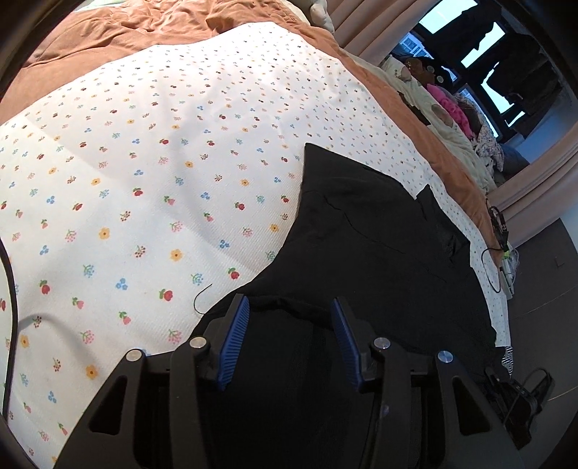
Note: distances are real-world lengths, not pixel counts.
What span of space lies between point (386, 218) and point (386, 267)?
0.06 meters

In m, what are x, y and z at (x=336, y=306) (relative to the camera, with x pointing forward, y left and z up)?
(0.104, -0.024, -0.031)

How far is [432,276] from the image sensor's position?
216mm

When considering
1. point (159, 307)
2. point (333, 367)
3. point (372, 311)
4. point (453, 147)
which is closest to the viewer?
point (159, 307)

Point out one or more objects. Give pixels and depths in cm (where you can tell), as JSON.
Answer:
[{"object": "flowered white bedsheet", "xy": [144, 179], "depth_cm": 12.1}, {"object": "orange-brown blanket", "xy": [126, 32]}, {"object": "large black garment", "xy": [361, 253], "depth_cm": 16.9}]

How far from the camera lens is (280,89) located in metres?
0.28

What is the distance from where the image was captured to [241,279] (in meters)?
0.13

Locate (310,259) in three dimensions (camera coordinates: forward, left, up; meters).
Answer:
(0.146, -0.016, -0.010)

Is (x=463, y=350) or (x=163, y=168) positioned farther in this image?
(x=463, y=350)

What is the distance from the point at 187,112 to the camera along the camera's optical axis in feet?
0.56

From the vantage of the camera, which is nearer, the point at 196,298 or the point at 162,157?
the point at 196,298

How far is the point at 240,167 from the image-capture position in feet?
0.57

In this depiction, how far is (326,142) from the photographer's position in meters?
0.27

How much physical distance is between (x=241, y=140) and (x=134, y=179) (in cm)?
10.8

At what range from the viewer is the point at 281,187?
0.616 ft

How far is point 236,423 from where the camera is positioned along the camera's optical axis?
0.08 meters

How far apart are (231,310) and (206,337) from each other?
0.02 m

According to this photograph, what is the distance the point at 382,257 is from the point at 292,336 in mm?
108
